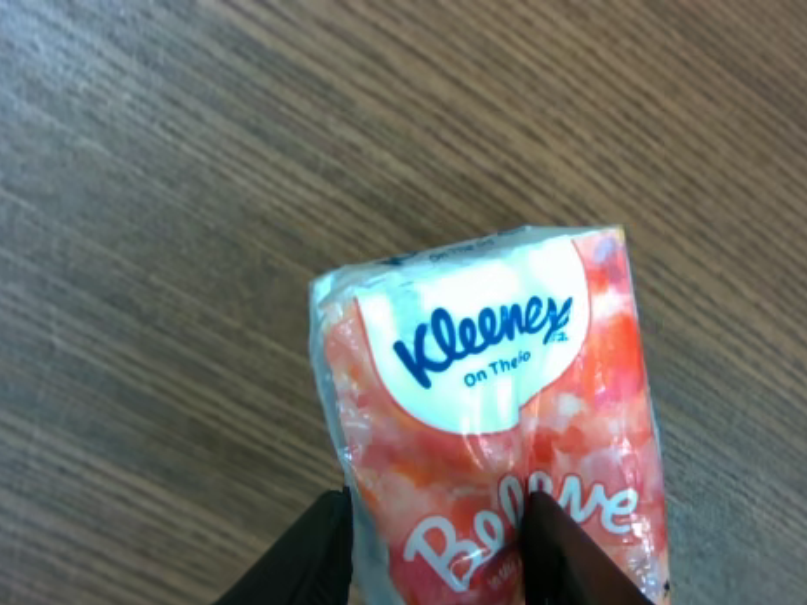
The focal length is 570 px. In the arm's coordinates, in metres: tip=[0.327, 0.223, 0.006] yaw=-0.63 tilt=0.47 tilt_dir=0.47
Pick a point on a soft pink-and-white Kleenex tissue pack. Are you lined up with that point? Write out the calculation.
Soft pink-and-white Kleenex tissue pack: pixel (493, 418)
Where the gripper would land: (434, 518)
Error right in the image: about 0.006 m
Error up in the image: about 0.019 m
Image right, in the arm's axes = (cos(yaw), sin(yaw)) = (cos(-0.63), sin(-0.63)) = (0.808, -0.589)
Image up, in the arm's axes = (-sin(yaw), cos(yaw)) = (0.589, 0.808)
Move = error right * image right + error up * image up = 0.006 * (0.808, -0.589) + 0.019 * (0.589, 0.808) = (0.016, 0.012) m
Goal = tip + move = (0.327, 0.223) + (0.016, 0.012) = (0.343, 0.235) m
Length of the move = sqrt(0.016^2 + 0.012^2) = 0.02000 m
Lined up (within 0.02 m)? 0.02000 >= 0.02, so no
